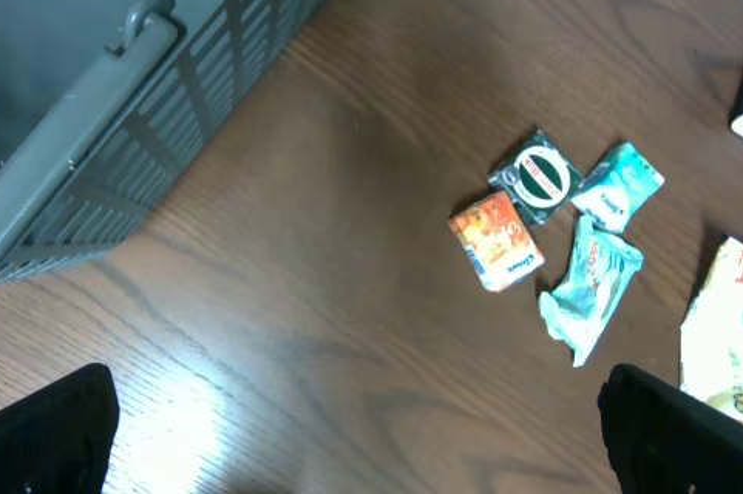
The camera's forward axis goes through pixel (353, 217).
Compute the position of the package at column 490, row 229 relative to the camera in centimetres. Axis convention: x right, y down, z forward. [11.7, 1.1, 43.0]
